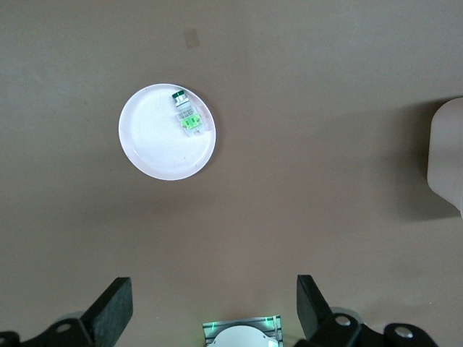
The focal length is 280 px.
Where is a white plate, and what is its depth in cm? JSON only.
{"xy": [156, 144], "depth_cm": 55.7}
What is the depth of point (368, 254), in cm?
64.2
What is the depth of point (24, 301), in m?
0.677
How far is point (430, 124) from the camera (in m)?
0.549
